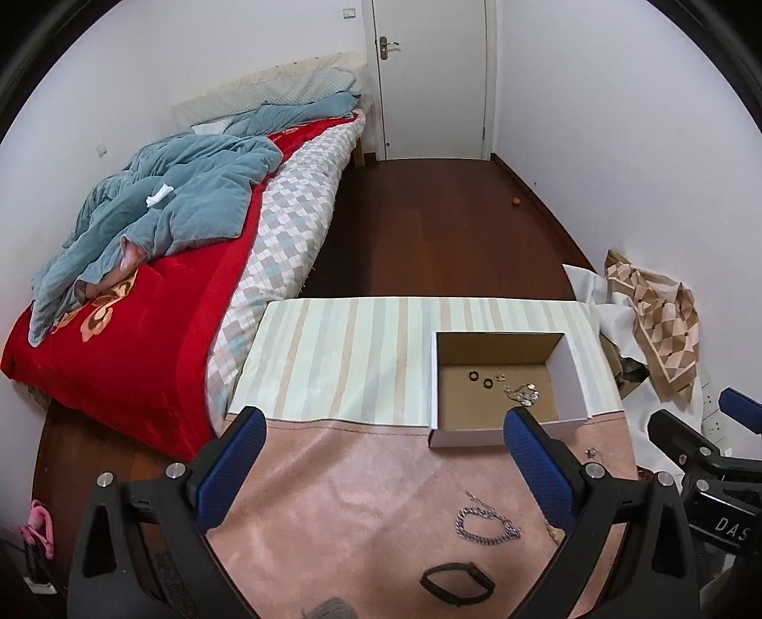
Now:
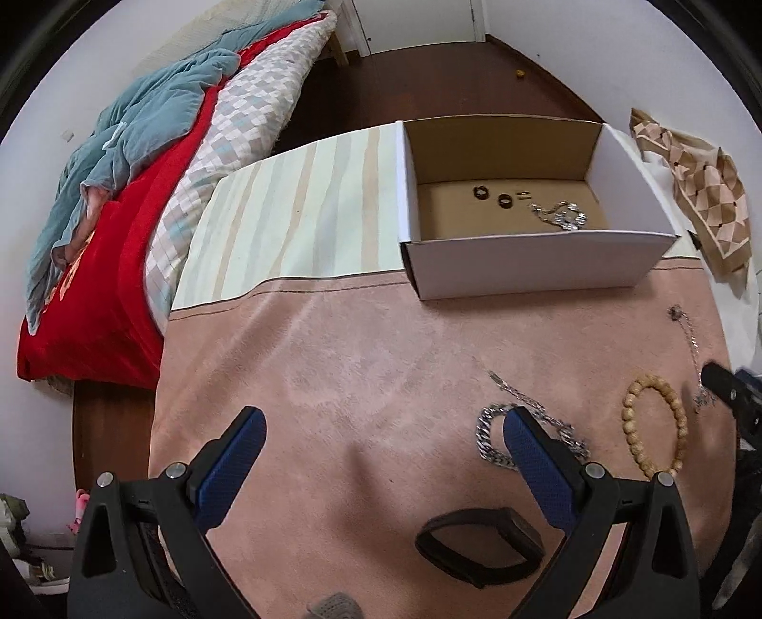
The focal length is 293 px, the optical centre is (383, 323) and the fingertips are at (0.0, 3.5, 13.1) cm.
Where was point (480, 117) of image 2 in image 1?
[485, 334]
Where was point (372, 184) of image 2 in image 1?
[402, 358]
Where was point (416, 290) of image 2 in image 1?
[428, 443]
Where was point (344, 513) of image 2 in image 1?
[374, 566]
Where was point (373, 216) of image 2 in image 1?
[402, 384]
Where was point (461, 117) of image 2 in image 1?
[473, 331]
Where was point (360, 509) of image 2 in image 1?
[384, 564]
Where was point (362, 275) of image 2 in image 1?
[393, 426]
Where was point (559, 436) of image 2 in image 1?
[502, 525]
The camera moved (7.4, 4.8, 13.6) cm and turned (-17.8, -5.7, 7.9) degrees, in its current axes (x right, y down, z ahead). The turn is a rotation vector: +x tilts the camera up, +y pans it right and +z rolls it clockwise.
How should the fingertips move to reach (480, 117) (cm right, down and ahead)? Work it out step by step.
In image 1: (485, 334)
Lens distortion: too large to triangulate
Depth ≈ 17.1 cm
Right of the camera ≈ 7.3 cm
Down from the camera ≈ -15.5 cm
From the fingertips = (right, down, depth) - fingertips = (7.3, -15.5, 17.1) - (0.0, 3.5, 13.1) = (7.3, -19.0, 4.0) cm
Would closing now pinch that exact spot? no
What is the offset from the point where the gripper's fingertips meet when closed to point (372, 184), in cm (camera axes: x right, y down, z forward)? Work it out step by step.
In image 1: (402, 358)
Lens distortion: too large to triangulate
Depth ≈ 25.6 cm
Right of the camera ≈ -1.1 cm
Down from the camera ≈ -13.2 cm
From the fingertips = (right, down, depth) - fingertips = (-1.1, -13.2, 25.6) - (0.0, 3.5, 13.1) = (-1.1, -16.7, 12.5) cm
Would closing now pinch that exact spot? no
